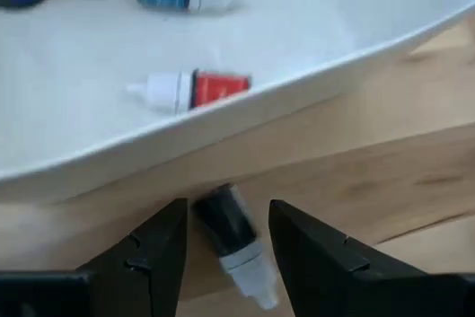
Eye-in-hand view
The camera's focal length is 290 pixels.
Distance from the fingertips to the dark food coloring bottle located at (229, 234): 8 mm.
